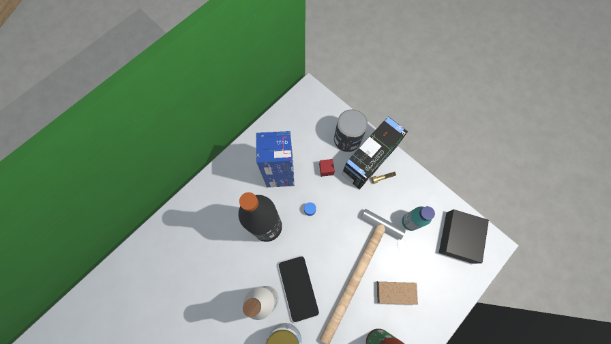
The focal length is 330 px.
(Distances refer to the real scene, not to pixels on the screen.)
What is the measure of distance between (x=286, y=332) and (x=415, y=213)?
380mm

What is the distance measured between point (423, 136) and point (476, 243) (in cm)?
121.4

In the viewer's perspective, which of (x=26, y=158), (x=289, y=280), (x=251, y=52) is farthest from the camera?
(x=289, y=280)

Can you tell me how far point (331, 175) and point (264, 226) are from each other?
0.29 m

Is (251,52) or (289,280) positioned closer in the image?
(251,52)

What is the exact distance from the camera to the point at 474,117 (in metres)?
1.95

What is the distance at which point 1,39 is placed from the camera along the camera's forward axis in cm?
209.8

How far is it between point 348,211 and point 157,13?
2.03 m

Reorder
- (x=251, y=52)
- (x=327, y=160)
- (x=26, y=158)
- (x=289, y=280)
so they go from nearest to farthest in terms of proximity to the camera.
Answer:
(x=26, y=158) < (x=251, y=52) < (x=289, y=280) < (x=327, y=160)

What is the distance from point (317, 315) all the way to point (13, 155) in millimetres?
646

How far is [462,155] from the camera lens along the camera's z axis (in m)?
1.88

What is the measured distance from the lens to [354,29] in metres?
2.13

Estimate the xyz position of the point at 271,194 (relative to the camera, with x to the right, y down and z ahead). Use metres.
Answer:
(-0.088, 0.060, 0.870)

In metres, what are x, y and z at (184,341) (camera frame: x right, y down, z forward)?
(-0.278, 0.389, 0.767)

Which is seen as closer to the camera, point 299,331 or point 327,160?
point 299,331

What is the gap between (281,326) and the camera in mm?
719

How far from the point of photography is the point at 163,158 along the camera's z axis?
2.493 feet

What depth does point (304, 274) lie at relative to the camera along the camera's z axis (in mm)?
803

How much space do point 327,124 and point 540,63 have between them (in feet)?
6.13

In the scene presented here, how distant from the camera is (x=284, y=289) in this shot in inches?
31.26

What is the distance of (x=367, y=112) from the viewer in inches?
77.00

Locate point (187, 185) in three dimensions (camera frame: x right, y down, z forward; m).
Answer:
(-0.310, 0.037, 0.876)
